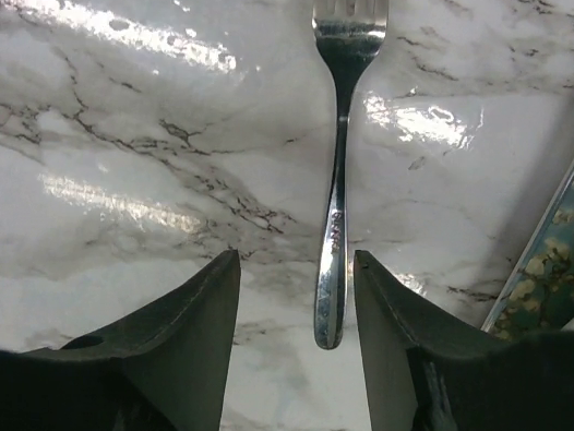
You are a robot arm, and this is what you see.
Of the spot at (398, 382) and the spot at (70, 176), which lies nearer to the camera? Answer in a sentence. Of the spot at (398, 382) and the spot at (70, 176), the one in front from the camera's view is the spot at (398, 382).
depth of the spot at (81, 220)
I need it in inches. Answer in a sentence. Looking through the camera, the spot at (81, 220) is about 7.9in away.
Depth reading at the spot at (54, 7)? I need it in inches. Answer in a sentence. The estimated depth of the spot at (54, 7) from the camera is 6.7in.
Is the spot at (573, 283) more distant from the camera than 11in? no
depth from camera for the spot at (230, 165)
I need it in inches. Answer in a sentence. In this image, the depth of the spot at (230, 165) is roughly 7.4in.
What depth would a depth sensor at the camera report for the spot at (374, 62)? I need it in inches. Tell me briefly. The depth at the spot at (374, 62) is 6.7in.
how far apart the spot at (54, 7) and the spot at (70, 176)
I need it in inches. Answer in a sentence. The spot at (54, 7) and the spot at (70, 176) sit about 2.7in from each other.
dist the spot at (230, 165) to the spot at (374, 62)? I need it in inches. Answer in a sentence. Taking depth into account, the spot at (230, 165) and the spot at (374, 62) are 2.9in apart.
